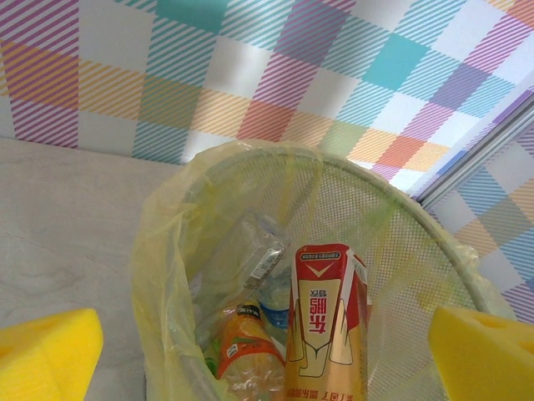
### how much left or right till im lined up with the red-and-gold bottle seen at x=327, y=322
1: 53 mm to the left 2: 53 mm to the right
2

### Report the horizontal and vertical correction that brings the gripper in line with the orange-labelled bottle seen at x=243, y=355.
1: 17 mm to the left, 172 mm down 2: 17 mm to the left, 172 mm up
1

### Project the fingertip-to-red-and-gold bottle seen at x=327, y=322 vector onto the approach axis: how long is it?
1: 43 mm 2: 128 mm 3: 74 mm
2

### How far forward must the end effector still travel before its fingertips draw even with the orange-labelled bottle seen at x=243, y=355?
1: 89 mm 2: 62 mm 3: 128 mm
3

